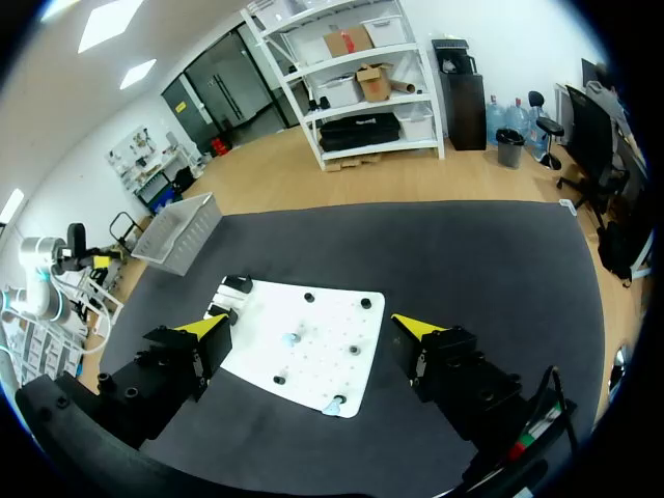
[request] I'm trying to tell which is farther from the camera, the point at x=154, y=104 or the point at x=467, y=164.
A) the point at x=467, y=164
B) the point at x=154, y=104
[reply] B
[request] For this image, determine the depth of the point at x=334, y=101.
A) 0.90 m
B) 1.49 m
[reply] B
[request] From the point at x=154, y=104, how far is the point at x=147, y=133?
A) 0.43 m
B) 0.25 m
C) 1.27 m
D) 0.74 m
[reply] D
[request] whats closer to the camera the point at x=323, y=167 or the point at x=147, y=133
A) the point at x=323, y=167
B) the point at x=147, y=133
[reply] A
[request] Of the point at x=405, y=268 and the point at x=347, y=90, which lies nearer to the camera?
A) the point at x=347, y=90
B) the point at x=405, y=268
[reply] B
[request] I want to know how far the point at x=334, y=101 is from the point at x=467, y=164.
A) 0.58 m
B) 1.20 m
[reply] B
